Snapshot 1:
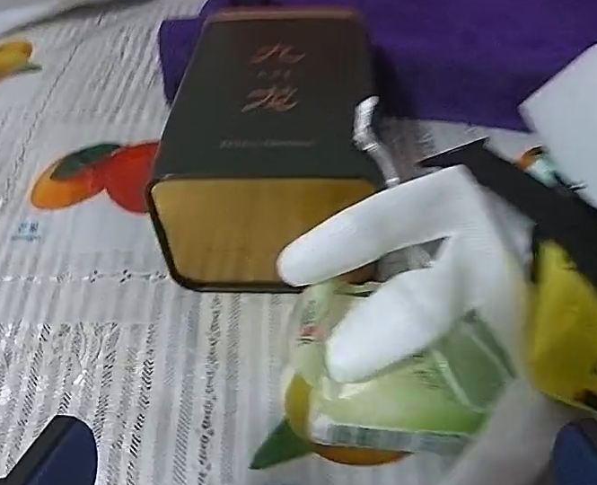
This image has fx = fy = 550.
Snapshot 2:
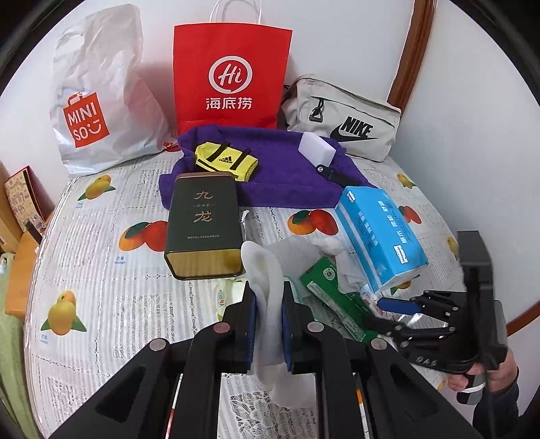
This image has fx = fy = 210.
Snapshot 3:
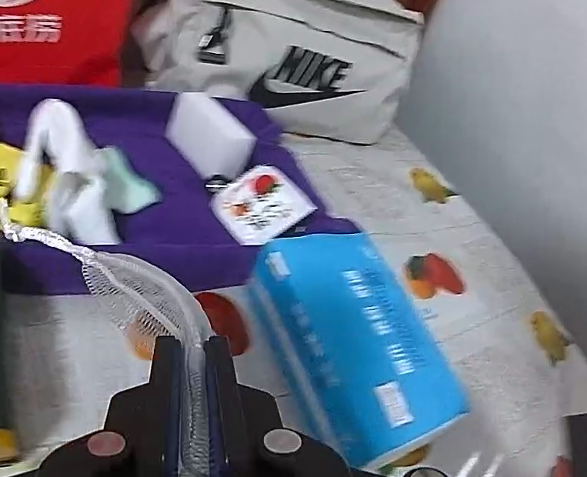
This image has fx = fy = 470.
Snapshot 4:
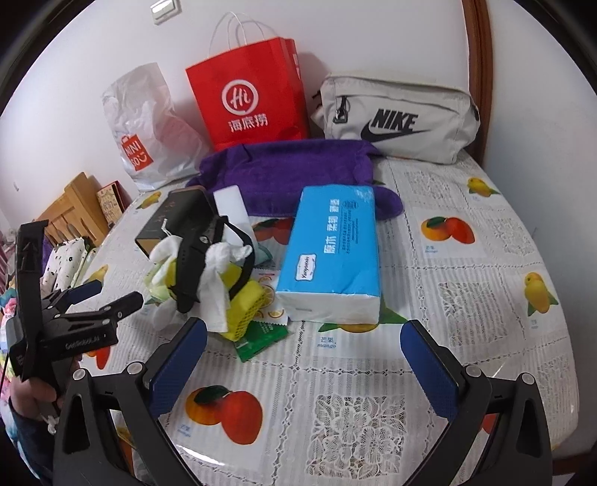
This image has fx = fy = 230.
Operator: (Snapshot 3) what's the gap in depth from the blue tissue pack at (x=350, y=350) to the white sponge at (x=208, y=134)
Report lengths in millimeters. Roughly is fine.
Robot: 129 millimeters
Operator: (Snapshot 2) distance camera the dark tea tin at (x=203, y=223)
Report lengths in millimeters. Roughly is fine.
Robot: 202 millimeters
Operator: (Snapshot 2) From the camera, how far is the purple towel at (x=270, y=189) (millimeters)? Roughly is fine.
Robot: 296 millimeters
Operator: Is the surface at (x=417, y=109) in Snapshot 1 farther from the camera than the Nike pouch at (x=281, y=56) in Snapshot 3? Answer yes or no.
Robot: No
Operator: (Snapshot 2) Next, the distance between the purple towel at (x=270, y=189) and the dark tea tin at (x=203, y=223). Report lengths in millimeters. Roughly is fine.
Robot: 129 millimeters
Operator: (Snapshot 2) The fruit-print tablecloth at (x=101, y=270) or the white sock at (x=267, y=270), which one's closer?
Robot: The white sock
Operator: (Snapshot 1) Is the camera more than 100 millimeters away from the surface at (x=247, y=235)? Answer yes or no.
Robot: Yes
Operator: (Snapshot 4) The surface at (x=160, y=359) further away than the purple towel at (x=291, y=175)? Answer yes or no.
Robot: No
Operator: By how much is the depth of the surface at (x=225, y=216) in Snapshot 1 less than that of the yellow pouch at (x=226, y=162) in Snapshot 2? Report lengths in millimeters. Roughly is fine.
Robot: 150 millimeters
